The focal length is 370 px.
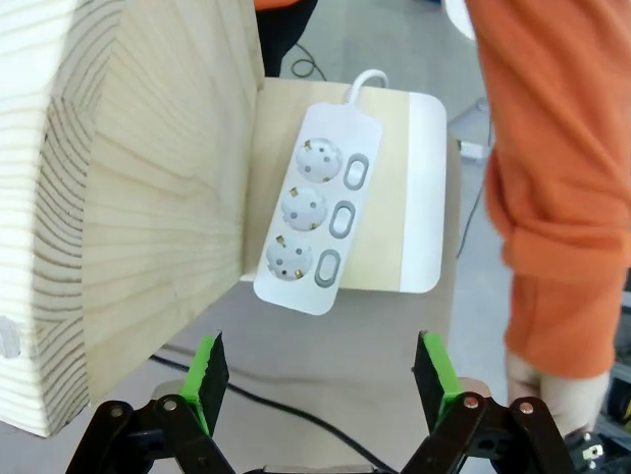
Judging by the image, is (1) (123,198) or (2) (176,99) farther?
(2) (176,99)

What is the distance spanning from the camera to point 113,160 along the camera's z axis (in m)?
0.083

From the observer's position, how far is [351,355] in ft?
1.290

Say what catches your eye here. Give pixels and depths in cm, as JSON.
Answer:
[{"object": "strip", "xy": [318, 216], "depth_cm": 30.4}]

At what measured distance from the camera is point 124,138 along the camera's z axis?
0.088 meters

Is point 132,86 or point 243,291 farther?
point 243,291

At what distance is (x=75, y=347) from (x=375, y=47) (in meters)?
1.442

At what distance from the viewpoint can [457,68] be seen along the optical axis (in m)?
1.300

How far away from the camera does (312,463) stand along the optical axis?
388 mm

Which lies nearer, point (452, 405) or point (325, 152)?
point (452, 405)

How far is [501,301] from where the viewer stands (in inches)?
52.87

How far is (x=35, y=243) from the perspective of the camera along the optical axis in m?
0.053

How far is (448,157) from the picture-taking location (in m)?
0.391

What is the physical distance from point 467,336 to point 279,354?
3.830ft

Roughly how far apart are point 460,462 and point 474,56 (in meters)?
1.603

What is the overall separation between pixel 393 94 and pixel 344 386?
0.318 m

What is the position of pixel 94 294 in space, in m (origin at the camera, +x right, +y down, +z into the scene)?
(-0.054, 0.014, 0.079)

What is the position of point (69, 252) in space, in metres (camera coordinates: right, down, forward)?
(-0.052, 0.003, 0.066)
